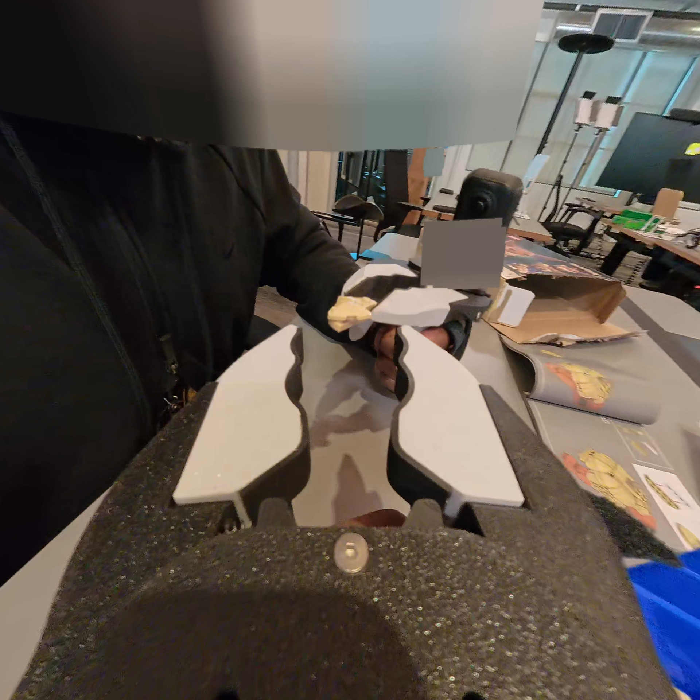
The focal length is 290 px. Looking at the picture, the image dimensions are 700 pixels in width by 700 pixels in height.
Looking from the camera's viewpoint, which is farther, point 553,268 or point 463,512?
point 553,268

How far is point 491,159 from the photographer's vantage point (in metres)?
4.955

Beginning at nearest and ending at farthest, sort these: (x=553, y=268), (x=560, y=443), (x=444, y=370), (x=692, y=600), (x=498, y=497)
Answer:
1. (x=498, y=497)
2. (x=444, y=370)
3. (x=692, y=600)
4. (x=560, y=443)
5. (x=553, y=268)

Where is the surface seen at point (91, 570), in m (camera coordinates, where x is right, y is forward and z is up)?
(-0.044, 0.050, -0.038)

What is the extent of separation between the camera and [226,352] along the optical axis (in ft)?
0.990

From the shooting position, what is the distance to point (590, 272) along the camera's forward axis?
1.733 ft

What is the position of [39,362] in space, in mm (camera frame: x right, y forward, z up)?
(-162, 153, -7)

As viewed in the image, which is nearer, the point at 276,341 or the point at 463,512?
the point at 463,512

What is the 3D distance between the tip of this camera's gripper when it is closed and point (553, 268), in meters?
0.542

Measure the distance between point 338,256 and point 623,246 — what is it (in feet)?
14.238

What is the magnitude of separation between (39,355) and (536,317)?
2.043 ft

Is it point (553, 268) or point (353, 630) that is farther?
point (553, 268)

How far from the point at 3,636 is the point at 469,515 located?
0.238 metres

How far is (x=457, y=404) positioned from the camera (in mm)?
86

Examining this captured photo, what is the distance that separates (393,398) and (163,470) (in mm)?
267

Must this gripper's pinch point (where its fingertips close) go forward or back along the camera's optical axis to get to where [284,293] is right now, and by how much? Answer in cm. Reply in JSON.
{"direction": "forward", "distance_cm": 30.5}

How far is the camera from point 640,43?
4080 millimetres

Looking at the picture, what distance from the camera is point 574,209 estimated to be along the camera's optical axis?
386.8cm

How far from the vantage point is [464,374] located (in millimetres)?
97

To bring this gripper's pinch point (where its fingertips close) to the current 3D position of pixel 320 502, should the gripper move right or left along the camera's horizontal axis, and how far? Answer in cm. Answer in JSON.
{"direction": "left", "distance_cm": 2.1}

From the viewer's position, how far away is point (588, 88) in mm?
4362

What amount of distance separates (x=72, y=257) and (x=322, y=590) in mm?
185

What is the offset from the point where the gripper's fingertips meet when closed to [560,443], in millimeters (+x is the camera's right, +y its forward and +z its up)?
(209, 147, -102)

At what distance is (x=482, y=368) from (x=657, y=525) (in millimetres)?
200

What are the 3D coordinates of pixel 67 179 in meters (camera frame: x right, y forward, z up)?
(-0.141, 0.147, 0.086)

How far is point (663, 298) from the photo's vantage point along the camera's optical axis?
0.720 meters

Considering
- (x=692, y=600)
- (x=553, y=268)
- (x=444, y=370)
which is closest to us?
(x=444, y=370)
